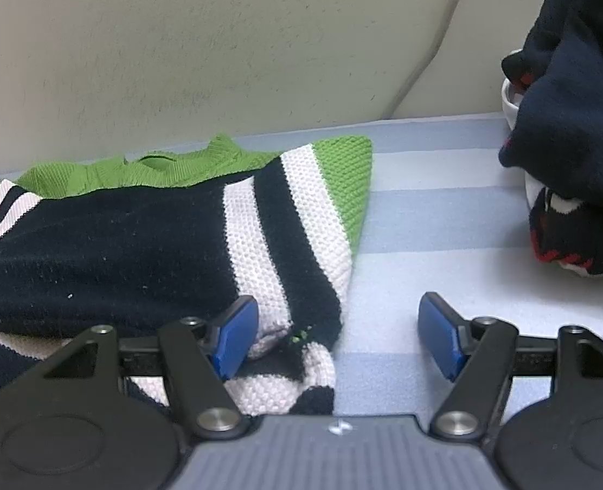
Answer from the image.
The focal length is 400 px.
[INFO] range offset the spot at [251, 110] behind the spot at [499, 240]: 0.135 metres
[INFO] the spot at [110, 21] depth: 0.281 metres
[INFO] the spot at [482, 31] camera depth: 0.233 metres
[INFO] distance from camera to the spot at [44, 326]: 0.133 metres
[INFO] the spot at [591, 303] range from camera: 0.134 metres
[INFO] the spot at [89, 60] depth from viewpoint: 0.309 metres
